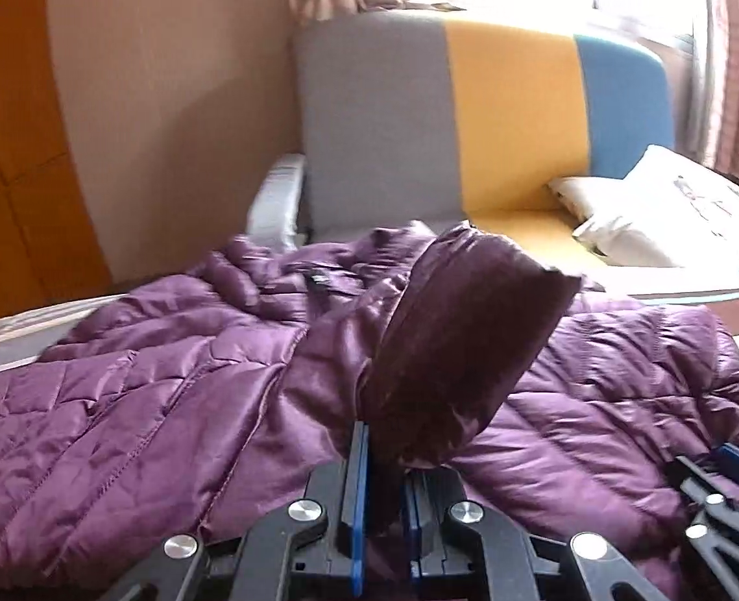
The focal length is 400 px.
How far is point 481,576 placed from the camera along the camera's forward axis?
0.055 m

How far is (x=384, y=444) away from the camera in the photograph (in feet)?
0.335

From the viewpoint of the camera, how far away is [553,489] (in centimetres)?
12.4

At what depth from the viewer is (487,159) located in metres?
0.877

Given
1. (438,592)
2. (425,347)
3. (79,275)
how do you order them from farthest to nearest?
(79,275)
(425,347)
(438,592)

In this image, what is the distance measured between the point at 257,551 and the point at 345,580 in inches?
0.66

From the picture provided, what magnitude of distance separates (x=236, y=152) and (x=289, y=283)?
1093 mm

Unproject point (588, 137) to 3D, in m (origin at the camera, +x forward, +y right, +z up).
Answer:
(0.862, 0.560, 0.436)

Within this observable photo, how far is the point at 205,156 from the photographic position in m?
1.164

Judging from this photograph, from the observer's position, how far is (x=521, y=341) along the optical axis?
0.273ft

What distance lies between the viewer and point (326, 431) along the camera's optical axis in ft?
0.481

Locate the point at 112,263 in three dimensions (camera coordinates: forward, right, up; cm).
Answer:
(133.9, -101.0, 16.7)

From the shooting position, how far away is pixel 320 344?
18.7 cm

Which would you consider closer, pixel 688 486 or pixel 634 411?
pixel 688 486

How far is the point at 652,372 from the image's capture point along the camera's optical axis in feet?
0.570

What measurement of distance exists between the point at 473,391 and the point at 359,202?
0.847 m

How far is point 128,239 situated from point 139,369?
1380 mm

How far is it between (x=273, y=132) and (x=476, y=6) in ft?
2.497

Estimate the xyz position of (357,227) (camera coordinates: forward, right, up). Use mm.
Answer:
(910, -27, 168)

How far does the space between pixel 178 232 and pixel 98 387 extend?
1265 mm

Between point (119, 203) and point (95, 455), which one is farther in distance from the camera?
point (119, 203)

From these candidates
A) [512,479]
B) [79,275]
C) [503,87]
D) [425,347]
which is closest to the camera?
[425,347]

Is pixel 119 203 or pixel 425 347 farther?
pixel 119 203
